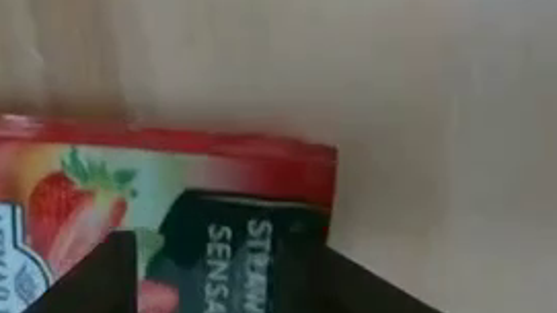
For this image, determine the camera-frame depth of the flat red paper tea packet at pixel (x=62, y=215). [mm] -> Approximately 105 millimetres
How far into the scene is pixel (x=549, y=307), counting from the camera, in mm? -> Approximately 117 millimetres
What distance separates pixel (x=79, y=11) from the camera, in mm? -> Approximately 100 millimetres
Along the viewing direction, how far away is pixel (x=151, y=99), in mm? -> Approximately 105 millimetres
